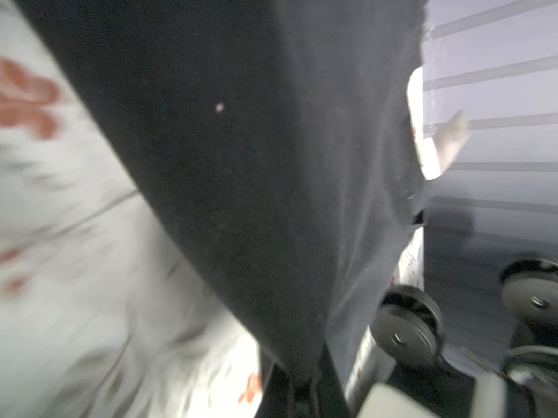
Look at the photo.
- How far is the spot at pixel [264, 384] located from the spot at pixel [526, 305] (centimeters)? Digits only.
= 27.3
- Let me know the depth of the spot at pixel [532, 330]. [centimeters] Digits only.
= 22.3
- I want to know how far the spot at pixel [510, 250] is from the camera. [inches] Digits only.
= 13.1
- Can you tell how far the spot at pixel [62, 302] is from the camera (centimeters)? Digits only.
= 6.6
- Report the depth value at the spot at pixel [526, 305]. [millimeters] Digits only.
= 214
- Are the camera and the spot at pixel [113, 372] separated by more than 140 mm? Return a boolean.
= false
